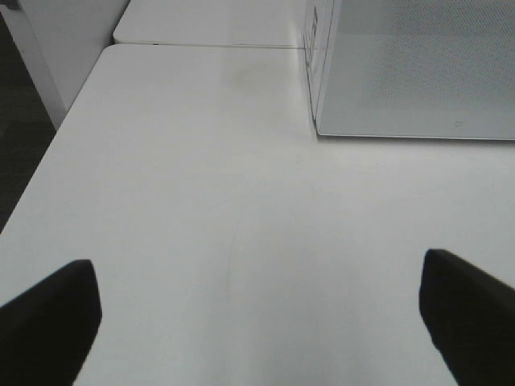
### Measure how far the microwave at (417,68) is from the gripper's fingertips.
403 mm

